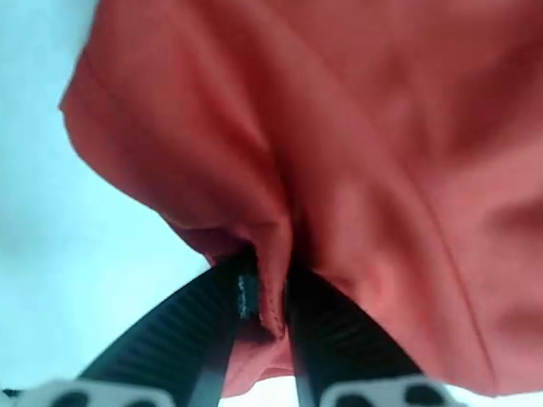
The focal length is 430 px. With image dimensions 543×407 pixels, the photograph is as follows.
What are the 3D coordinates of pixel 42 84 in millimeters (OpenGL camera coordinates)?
(-52, 27, -98)

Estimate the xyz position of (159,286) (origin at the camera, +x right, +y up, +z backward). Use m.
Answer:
(-0.032, -0.024, -0.122)

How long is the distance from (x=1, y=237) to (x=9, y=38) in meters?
0.055

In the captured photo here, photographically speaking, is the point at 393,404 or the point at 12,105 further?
the point at 12,105

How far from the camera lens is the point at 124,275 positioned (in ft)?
0.400

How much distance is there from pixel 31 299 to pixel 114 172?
5.3 centimetres

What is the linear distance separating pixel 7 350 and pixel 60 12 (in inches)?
4.31

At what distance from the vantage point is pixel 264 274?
117 millimetres

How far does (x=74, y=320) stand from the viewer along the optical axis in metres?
0.132

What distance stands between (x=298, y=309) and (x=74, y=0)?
0.276ft

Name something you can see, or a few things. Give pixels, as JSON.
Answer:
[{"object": "red shirt", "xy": [351, 168]}]

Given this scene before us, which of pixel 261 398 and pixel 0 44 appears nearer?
pixel 0 44

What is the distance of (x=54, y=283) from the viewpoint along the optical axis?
126mm

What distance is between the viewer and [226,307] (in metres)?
0.105

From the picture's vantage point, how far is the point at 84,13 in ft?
0.297

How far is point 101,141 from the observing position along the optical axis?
10.4 centimetres

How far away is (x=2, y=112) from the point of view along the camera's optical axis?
10.3cm

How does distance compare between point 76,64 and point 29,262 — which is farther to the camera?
point 29,262
